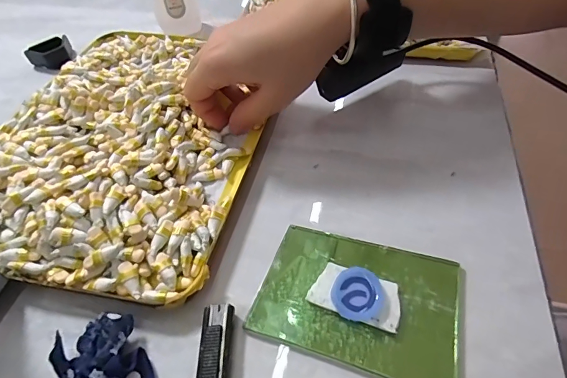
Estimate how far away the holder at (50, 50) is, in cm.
37.9
